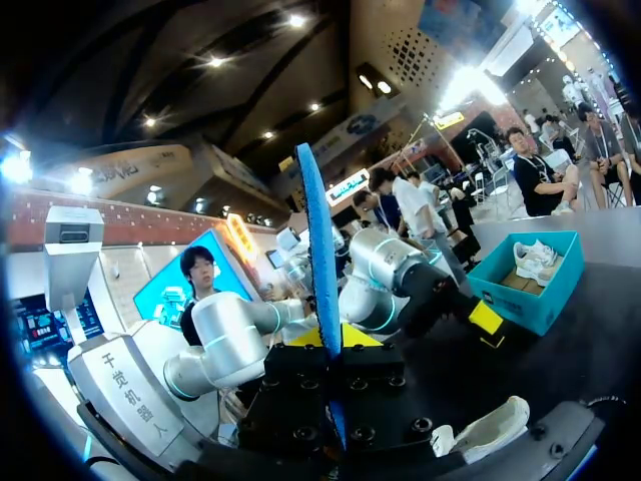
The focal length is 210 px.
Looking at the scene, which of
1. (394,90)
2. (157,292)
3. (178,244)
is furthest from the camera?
(394,90)

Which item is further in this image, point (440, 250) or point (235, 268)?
point (440, 250)

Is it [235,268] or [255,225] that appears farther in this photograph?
[255,225]

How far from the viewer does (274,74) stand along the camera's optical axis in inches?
135.18

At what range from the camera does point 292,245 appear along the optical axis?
211.8 centimetres

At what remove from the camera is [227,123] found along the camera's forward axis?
3925mm

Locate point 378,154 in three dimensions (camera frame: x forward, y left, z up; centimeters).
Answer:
(654.2, -145.6, 309.0)

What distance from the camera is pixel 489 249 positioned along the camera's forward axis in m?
1.474

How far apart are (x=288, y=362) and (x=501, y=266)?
906 mm

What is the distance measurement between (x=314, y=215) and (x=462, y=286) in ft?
3.357

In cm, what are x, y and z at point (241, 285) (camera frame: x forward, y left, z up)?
(133.2, 63.8, -26.5)

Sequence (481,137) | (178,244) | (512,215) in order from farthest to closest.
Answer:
(481,137)
(178,244)
(512,215)

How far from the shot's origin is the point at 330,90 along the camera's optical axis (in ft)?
16.253

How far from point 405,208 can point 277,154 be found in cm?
576.8

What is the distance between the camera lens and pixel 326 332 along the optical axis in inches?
3.37

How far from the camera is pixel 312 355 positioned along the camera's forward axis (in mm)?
78

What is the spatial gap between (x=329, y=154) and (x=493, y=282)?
21.307ft

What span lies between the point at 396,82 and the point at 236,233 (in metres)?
6.308

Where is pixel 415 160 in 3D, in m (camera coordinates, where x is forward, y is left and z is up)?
(6.020, -2.570, 2.742)

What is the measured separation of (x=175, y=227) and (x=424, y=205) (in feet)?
12.578

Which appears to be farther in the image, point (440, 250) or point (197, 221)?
point (197, 221)

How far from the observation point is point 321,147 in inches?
249.25

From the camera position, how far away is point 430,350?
643 millimetres
